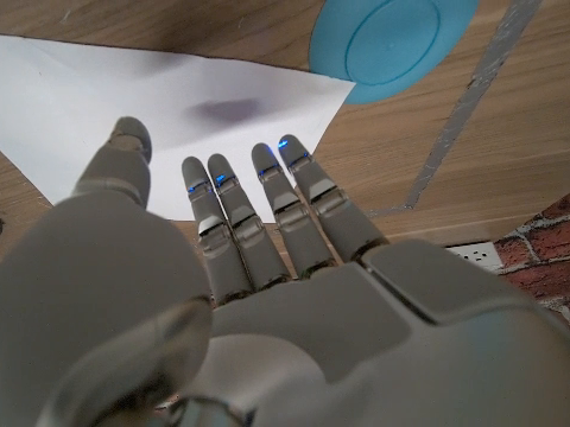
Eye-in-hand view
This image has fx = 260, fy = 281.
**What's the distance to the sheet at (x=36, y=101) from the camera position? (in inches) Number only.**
6.6

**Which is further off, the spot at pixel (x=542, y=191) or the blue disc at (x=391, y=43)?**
spot at pixel (x=542, y=191)

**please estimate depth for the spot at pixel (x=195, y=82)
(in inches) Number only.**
7.2

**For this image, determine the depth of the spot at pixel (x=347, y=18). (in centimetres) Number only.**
16.6

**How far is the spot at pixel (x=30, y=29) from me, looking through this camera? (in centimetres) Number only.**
13.5

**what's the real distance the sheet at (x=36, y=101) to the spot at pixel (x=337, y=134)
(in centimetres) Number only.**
24.3

